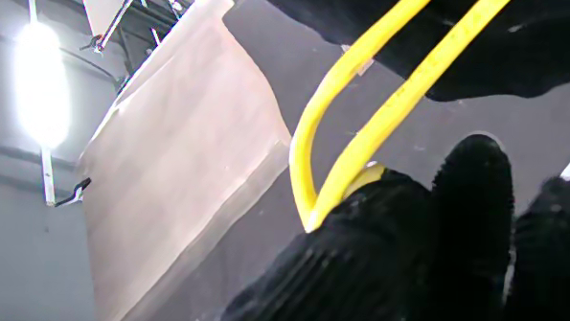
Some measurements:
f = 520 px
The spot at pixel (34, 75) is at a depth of 128.5 in.
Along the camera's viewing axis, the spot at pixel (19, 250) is 98.6 in out.
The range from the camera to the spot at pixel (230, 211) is 34.6 in.
